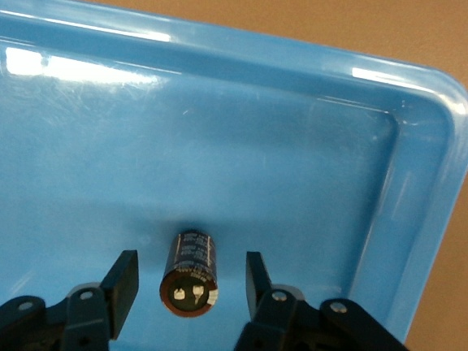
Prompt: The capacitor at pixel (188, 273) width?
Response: 2.7 centimeters

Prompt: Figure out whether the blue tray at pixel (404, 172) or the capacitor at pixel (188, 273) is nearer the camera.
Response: The capacitor

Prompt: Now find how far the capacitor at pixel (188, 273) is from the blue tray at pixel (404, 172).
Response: 14.0 centimeters

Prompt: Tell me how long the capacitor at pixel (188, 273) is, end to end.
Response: 5.0 centimeters

